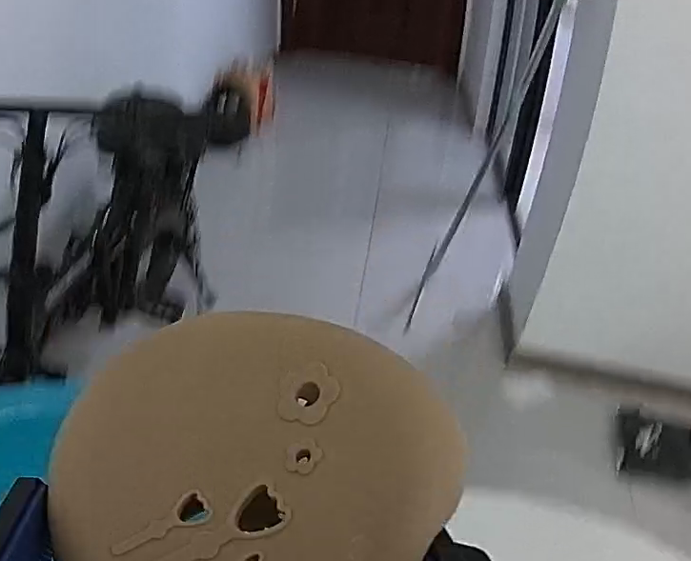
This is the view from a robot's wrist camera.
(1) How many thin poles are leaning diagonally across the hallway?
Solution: There is one thin pole leaning there.
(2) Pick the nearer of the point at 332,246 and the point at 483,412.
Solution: Of the two, the point at 332,246 and the point at 483,412, the one nearest the camera is the point at 483,412.
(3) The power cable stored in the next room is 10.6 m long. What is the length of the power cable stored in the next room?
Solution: 10.6 m
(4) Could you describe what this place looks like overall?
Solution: It looks like an indoor hallway with a pale, shiny floor, light walls and a dark reddish-brown panel at the far end. A rounded tan surface with cut-out designs fills the foreground, with something teal beside it. A blurry dark framework stands on the left, and a thin pole leans on the right.
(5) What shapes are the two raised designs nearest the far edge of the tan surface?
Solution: Flowers with round holes
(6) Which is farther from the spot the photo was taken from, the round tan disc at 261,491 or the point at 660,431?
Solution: Comparing the round tan disc at 261,491 with the point at 660,431, the object at greater depth is the point at 660,431.
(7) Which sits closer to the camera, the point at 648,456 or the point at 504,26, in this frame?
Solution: Comparing how far the point at 648,456 and the point at 504,26 are from the camera, the nearer is the point at 648,456.
